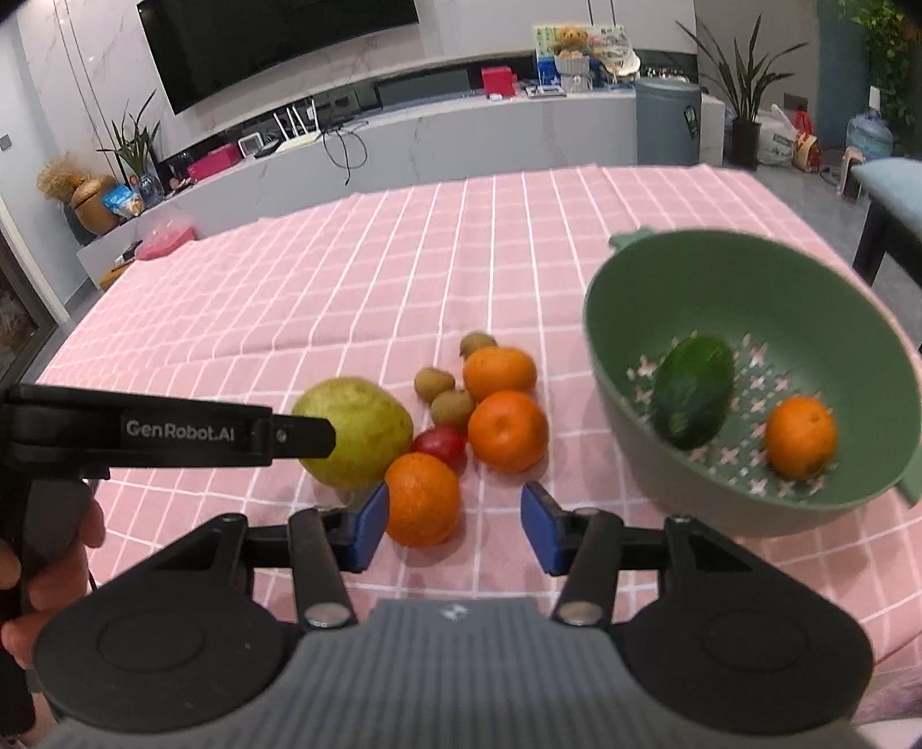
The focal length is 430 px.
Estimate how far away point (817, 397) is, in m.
0.21
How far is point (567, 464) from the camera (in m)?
0.23
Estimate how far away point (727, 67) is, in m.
1.16
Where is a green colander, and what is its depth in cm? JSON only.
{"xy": [801, 331], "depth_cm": 21.8}
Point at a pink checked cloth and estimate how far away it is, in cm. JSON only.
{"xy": [373, 287], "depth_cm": 39.7}
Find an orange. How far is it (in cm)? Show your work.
Pixel: (424, 490)
Opposite edges: (421, 453), (424, 546)
Size in pixels = sqrt((424 - 421)^2 + (546 - 453)^2) = 93 px
True size ≈ 4.6 cm
Depth = focal length * true size / size in pixels = 430 * 4.6 / 93 = 21.3 cm
